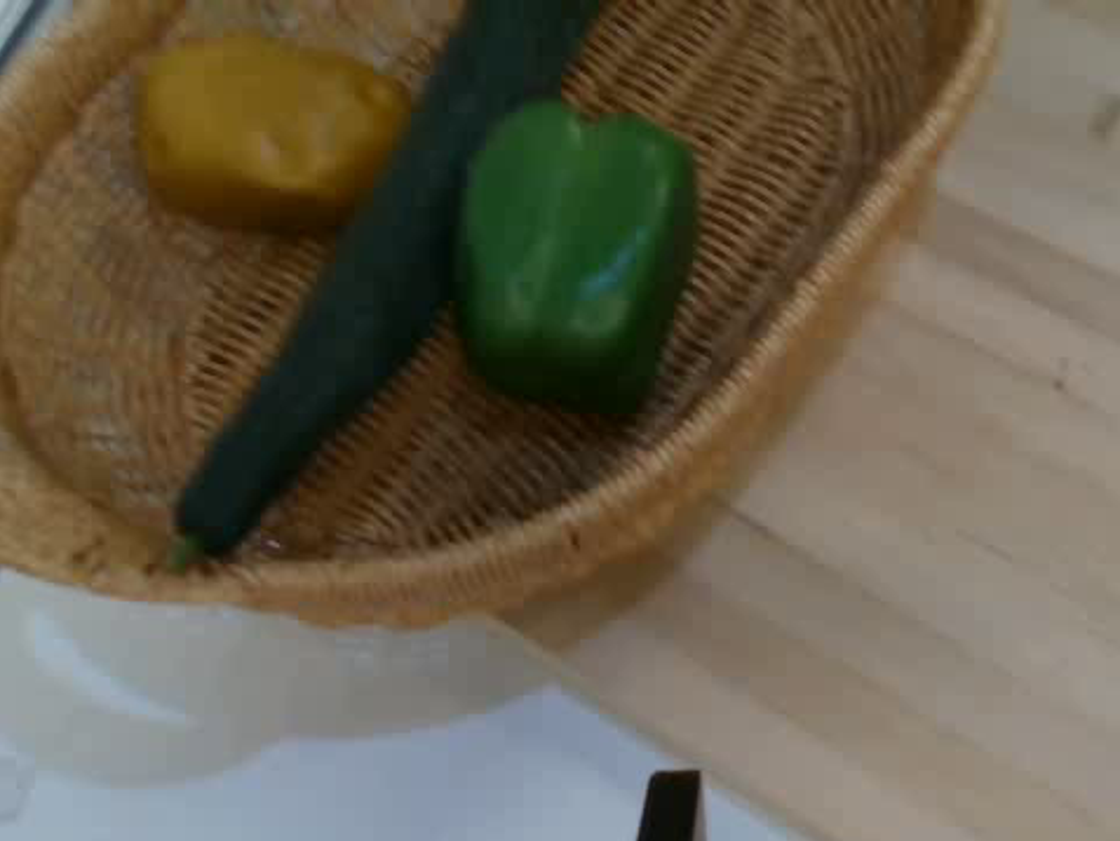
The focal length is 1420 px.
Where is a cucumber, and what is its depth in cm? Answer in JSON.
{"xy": [381, 292], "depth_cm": 40.0}
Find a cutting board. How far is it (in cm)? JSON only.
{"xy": [1111, 541], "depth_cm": 43.3}
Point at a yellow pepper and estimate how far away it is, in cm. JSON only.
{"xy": [266, 135], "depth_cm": 44.7}
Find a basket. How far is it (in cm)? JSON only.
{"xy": [463, 499], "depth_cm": 44.5}
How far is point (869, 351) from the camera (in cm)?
46.6
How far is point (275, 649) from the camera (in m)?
0.46
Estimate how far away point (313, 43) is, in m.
0.51
